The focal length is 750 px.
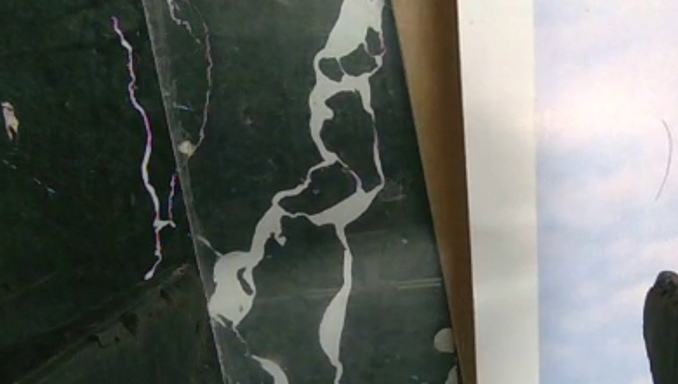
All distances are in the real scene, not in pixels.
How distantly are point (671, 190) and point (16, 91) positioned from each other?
6.09 inches

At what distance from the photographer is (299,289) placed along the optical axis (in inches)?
7.74

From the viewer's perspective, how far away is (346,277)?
19.7cm

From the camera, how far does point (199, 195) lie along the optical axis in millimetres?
184

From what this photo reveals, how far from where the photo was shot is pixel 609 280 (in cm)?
18.8

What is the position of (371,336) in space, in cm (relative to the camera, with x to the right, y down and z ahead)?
(0.9, 3.9, 20.4)

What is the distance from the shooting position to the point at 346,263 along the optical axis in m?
0.196

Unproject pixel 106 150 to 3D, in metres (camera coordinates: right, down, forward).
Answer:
(-0.052, -0.009, 0.178)

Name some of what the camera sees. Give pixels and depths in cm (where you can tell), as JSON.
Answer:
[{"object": "clear pane", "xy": [287, 205]}, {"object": "board strip", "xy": [433, 30], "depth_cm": 17.5}]

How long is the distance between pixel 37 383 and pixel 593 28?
0.133 meters

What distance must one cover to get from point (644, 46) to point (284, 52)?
0.275 feet

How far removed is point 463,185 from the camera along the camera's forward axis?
193mm

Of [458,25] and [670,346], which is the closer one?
[670,346]

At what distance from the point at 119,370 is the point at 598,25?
0.123m

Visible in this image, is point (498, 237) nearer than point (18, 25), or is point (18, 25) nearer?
point (18, 25)

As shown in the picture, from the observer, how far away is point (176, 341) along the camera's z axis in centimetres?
13.8

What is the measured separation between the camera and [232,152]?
0.182 meters

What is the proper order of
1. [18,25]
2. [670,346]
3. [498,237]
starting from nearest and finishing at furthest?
[670,346] < [18,25] < [498,237]
